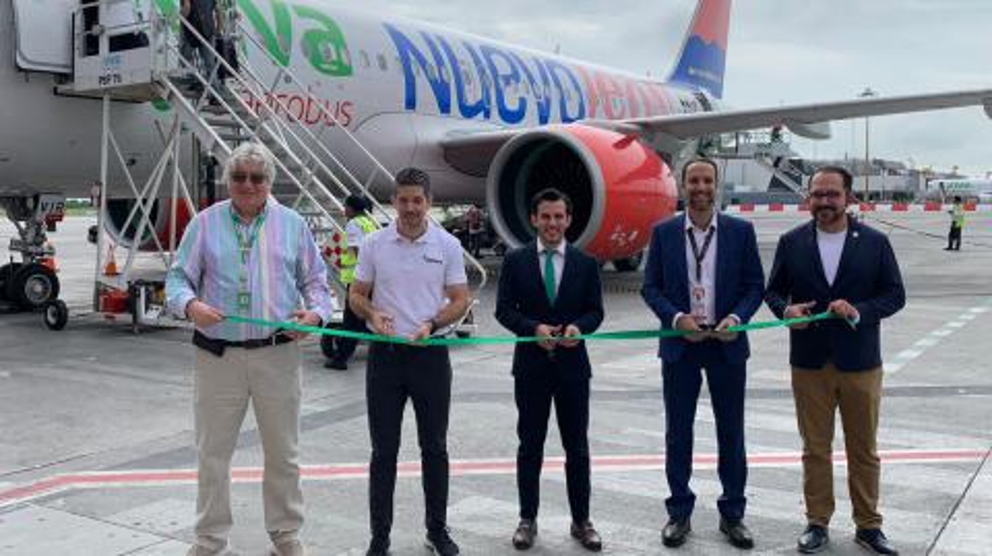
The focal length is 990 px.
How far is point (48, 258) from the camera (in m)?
10.81
